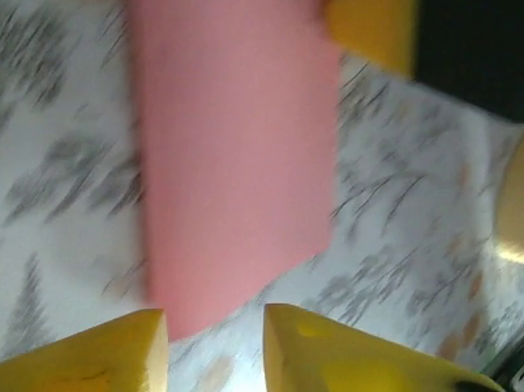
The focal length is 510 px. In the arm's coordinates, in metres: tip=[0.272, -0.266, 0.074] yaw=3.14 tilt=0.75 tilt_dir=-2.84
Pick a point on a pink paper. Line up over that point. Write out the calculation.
Pink paper: at (228, 67)
Spot straight below the gripper: (67, 235)
Offset right in the picture ≈ 0.058 m
Offset up in the picture ≈ 0.041 m
Picture right, in the arm's axes = (cos(yaw), sin(yaw)) = (cos(3.14), sin(3.14)) = (-1.000, 0.002)
Picture up, in the arm's axes = (-sin(yaw), cos(yaw)) = (-0.002, -1.000)
Move = offset right × picture right + offset up × picture up = 0.058 × (-1.000, 0.002) + 0.041 × (-0.002, -1.000) = (-0.058, -0.041) m
Target = tip + move = (0.272, -0.266) + (-0.058, -0.041) = (0.214, -0.307) m
Length of the move = √((-0.058)² + (-0.041)²) = 0.071 m
Lined up before moving (within 0.02 m)? 0.071 ≥ 0.02, so no
